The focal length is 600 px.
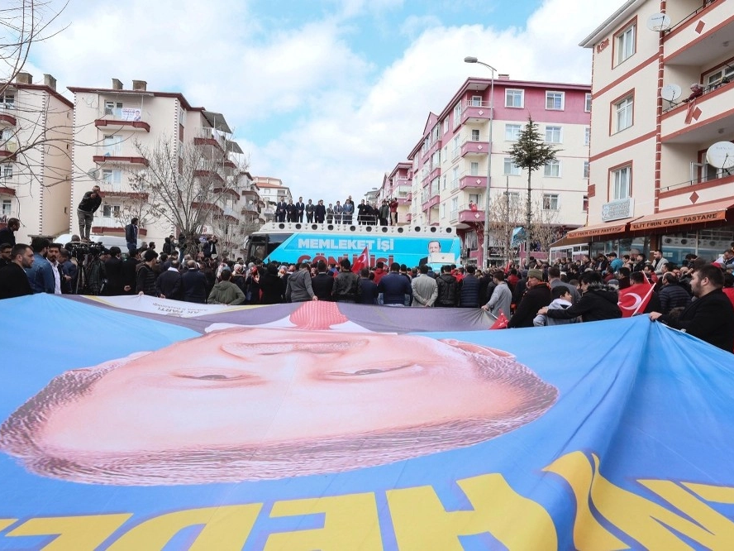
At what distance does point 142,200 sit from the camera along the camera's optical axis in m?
40.0

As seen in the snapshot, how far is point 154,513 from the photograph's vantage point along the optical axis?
2407 mm

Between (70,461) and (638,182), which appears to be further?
(638,182)

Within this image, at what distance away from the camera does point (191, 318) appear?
6949 millimetres

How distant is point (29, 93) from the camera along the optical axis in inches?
294

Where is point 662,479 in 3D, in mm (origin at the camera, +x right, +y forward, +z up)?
(1381, 2817, -952)

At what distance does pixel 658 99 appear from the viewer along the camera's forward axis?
2498 cm

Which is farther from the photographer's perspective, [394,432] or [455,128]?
[455,128]

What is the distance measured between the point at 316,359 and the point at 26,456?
6.86 ft

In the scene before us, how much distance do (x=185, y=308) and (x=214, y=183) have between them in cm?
2987

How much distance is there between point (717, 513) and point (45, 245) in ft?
31.7

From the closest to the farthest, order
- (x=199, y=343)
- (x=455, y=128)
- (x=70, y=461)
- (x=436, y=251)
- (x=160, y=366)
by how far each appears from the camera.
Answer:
1. (x=70, y=461)
2. (x=160, y=366)
3. (x=199, y=343)
4. (x=436, y=251)
5. (x=455, y=128)

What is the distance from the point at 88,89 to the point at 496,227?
34136 millimetres

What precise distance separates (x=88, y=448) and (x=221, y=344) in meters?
2.11

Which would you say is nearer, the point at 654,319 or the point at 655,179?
the point at 654,319

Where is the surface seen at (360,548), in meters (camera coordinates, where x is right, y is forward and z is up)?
(-0.02, 2.17, -0.99)

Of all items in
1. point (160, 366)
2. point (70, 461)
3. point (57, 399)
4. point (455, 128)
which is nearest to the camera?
point (70, 461)

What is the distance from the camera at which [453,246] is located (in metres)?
23.4

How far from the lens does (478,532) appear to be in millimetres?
2229

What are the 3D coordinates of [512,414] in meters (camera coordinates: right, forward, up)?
(0.82, 3.37, -0.78)

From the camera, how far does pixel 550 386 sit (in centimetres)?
379

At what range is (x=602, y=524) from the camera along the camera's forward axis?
243cm

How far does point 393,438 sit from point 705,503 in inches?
56.9
